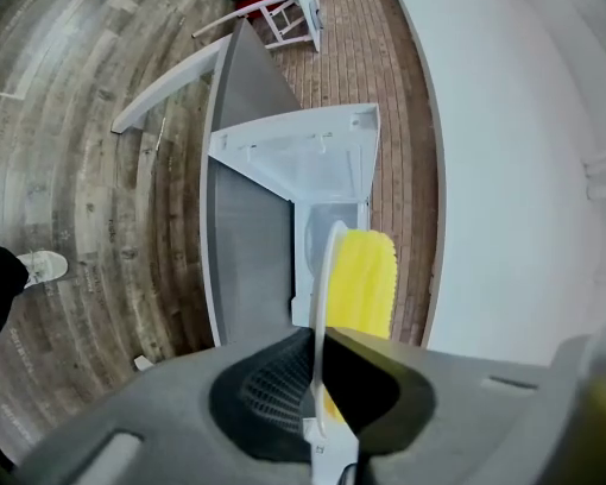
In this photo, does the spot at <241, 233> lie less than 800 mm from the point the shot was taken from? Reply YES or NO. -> YES
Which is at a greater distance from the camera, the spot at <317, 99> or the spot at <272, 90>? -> the spot at <317, 99>
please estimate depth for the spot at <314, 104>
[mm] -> roughly 968 mm
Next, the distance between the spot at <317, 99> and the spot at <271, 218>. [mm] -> roughly 987 mm
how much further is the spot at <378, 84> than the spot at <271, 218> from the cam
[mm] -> roughly 367 mm
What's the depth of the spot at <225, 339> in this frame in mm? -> roughly 316 mm
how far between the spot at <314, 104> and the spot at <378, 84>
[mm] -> roughly 423 mm
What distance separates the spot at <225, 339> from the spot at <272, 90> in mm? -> roughly 617 mm
